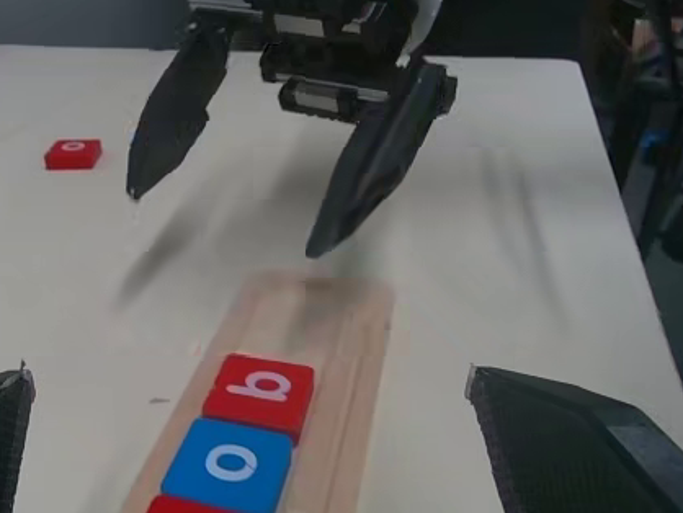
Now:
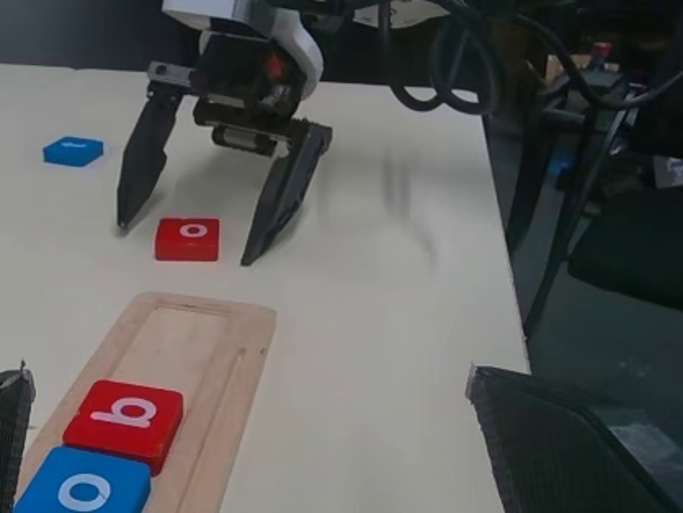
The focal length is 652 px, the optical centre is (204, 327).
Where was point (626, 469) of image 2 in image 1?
on the gripper
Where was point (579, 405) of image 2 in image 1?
on the gripper
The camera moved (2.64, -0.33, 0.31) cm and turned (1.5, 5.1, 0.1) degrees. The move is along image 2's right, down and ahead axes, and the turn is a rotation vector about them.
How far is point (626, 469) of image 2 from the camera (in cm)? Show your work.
Same point in image 1: it moves with the camera, so can't triangulate
Depth ≈ 6.7 cm
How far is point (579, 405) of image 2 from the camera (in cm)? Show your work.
Same point in image 1: it moves with the camera, so can't triangulate
Depth ≈ 7.7 cm
